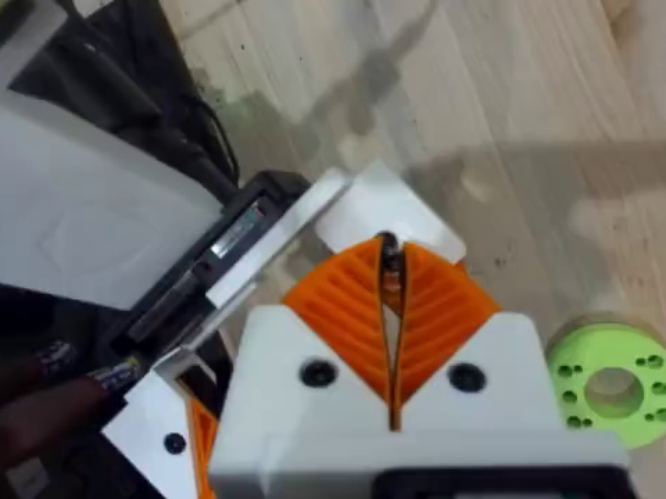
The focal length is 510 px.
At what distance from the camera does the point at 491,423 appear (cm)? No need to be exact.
10 centimetres
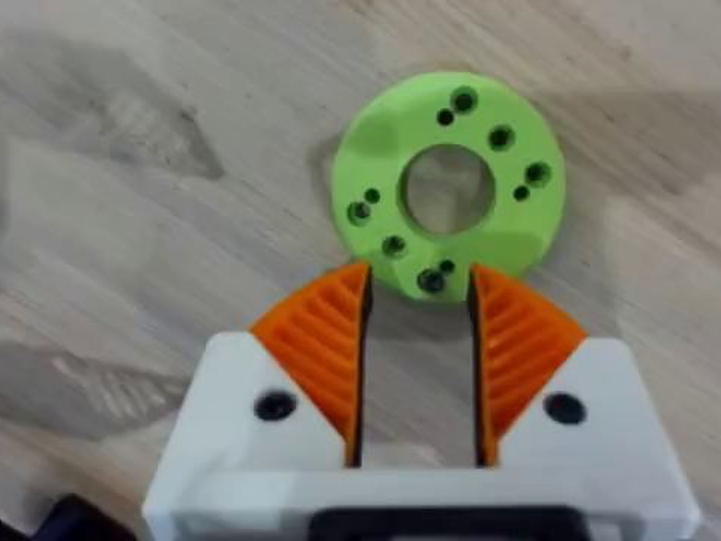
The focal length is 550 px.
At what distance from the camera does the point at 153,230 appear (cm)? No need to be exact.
25 centimetres
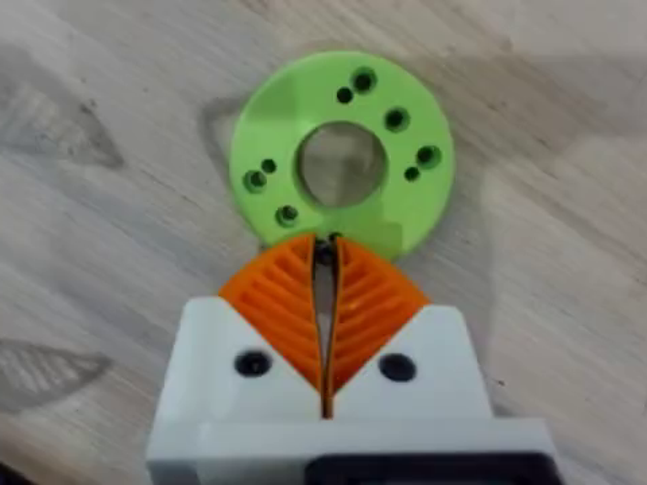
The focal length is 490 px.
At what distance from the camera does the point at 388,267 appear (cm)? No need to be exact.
18 centimetres
